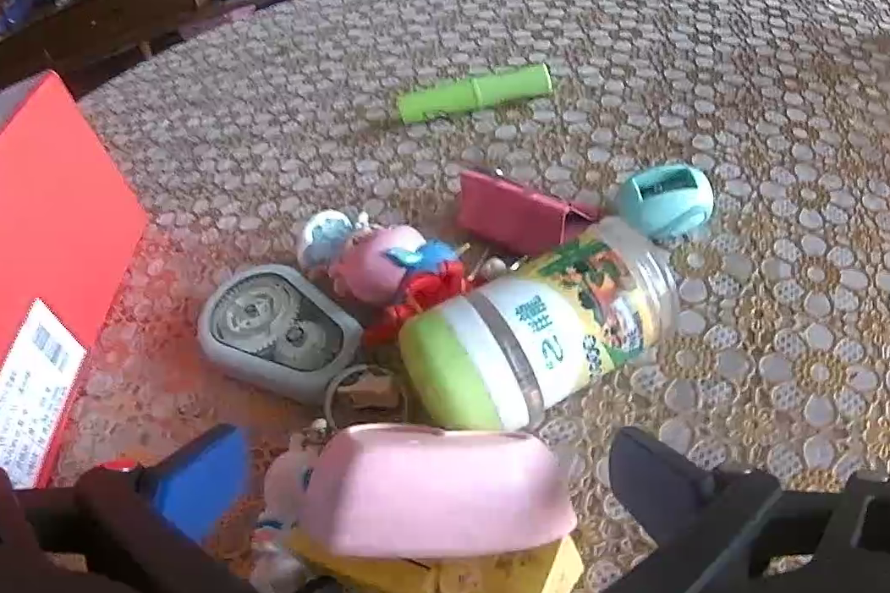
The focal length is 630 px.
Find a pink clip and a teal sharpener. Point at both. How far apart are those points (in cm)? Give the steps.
Pink clip: at (513, 213), depth ~ 24.0 cm
Teal sharpener: at (666, 200), depth ~ 22.6 cm
Offset across the image ~ 5.7 cm
Depth offset = 24.0 - 22.6 = 1.4 cm
Distance = sqrt(offset across the image**2 + depth offset**2) = sqrt(5.7**2 + 1.4**2) = 5.9 cm
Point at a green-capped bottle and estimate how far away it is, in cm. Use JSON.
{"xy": [539, 336], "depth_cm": 17.4}
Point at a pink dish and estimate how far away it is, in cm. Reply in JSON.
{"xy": [437, 492], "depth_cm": 10.9}
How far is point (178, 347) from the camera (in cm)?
26.4
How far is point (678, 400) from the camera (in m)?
0.19
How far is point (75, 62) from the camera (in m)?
1.68
